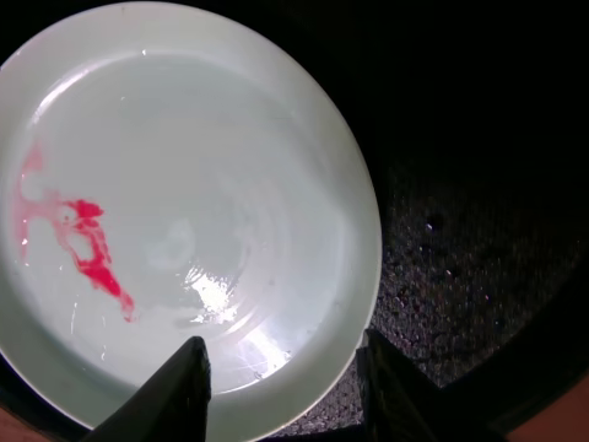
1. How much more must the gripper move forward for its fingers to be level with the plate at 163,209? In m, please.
0.083 meters.
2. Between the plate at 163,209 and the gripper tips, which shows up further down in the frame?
The gripper tips.
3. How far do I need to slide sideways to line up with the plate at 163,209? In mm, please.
47 millimeters to the left.
